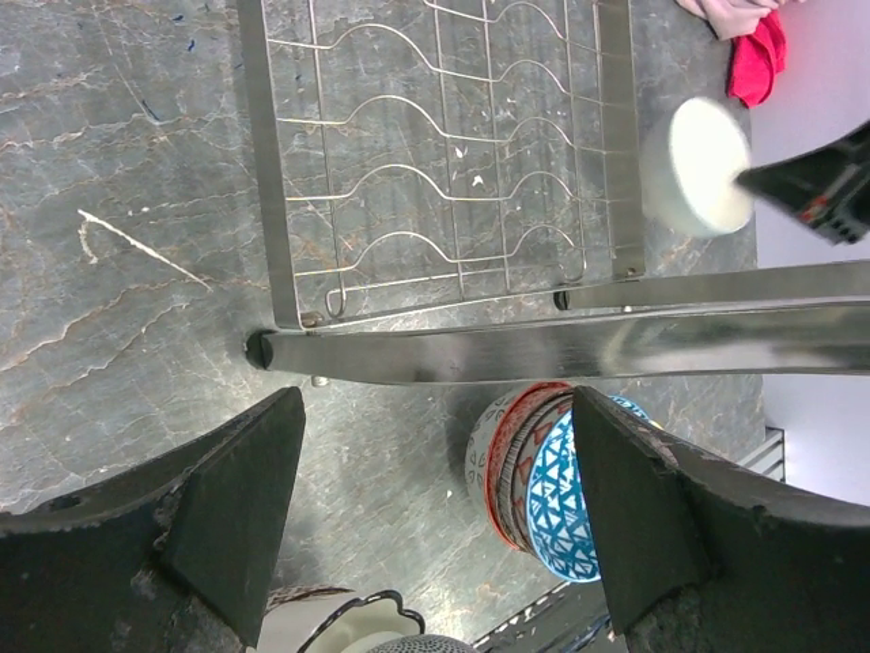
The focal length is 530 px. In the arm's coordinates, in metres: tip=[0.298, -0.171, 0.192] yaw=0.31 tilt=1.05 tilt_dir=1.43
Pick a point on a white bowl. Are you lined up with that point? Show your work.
White bowl: at (696, 148)
Going straight down, the gripper lands at: (238, 367)
Gap right in the picture ≈ 0.360 m
Gap up in the picture ≈ 0.176 m
Picture right, in the arm's axes = (cos(yaw), sin(yaw)) = (cos(0.31), sin(0.31)) = (0.952, 0.305)
Picture up, in the arm's axes = (-sin(yaw), cos(yaw)) = (-0.305, 0.952)
Move = gap right × picture right + gap up × picture up = 0.360 × (0.952, 0.305) + 0.176 × (-0.305, 0.952) = (0.289, 0.277) m
New position = tip + move = (0.298, -0.171) + (0.289, 0.277) = (0.587, 0.106) m
Distance to move = √(0.289² + 0.277²) = 0.400 m
Lined up (within 0.02 m)? 0.400 ≥ 0.02, so no
